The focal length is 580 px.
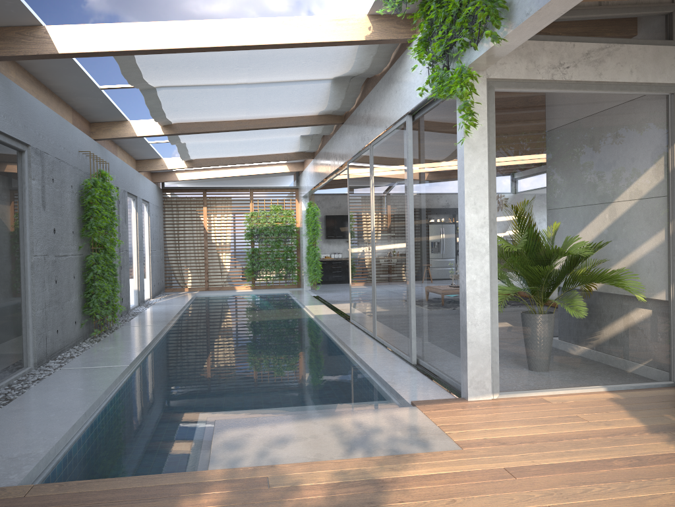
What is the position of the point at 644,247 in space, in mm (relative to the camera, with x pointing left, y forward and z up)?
(-2692, 5129, 49)

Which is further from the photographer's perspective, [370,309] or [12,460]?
[370,309]

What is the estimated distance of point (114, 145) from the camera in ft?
37.1

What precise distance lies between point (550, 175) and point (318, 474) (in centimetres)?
317

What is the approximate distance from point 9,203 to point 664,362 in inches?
256

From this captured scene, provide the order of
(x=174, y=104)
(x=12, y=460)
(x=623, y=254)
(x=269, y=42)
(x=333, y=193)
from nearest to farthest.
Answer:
(x=12, y=460) < (x=623, y=254) < (x=269, y=42) < (x=174, y=104) < (x=333, y=193)

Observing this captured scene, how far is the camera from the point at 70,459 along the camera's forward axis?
391 cm

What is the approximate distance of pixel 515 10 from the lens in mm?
3846

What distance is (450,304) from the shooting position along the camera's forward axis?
17.9 feet

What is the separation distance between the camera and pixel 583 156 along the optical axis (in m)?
5.02

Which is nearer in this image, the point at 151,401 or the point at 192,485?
the point at 192,485

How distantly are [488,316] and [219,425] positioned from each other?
2.31 m

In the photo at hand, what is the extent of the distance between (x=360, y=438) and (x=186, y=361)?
379 cm

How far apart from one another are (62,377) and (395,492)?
4.35 m

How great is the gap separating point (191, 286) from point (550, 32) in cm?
1445

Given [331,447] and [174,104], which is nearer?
[331,447]

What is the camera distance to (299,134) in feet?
37.6

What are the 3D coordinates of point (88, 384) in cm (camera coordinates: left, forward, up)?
(244, 573, -128)

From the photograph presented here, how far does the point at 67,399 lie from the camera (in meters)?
5.17

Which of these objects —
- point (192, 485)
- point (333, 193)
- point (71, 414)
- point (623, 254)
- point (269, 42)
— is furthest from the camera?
point (333, 193)

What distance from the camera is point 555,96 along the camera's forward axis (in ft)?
16.3

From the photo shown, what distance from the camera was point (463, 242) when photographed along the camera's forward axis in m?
4.84

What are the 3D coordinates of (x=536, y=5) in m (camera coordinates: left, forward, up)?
(-1.21, 3.57, 1.51)
